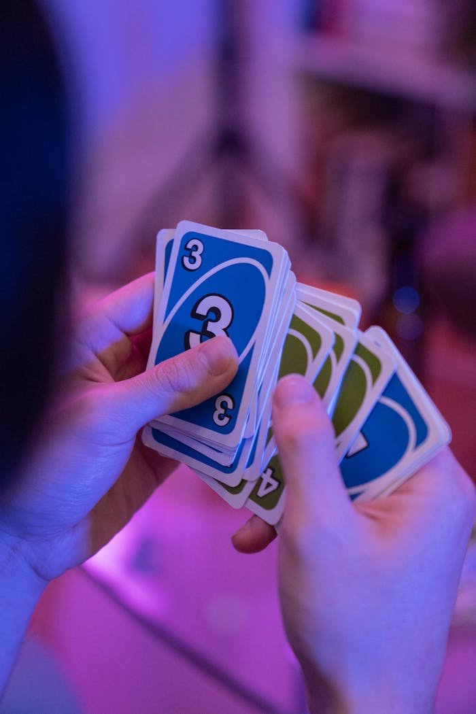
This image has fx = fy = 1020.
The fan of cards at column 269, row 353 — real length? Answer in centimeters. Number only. 14.0
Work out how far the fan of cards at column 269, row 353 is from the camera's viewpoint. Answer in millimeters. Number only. 435
